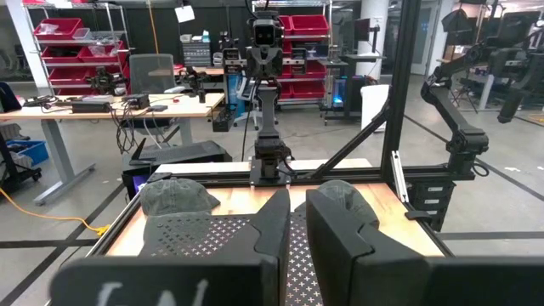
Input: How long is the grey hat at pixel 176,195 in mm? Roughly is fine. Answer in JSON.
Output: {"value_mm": 174}
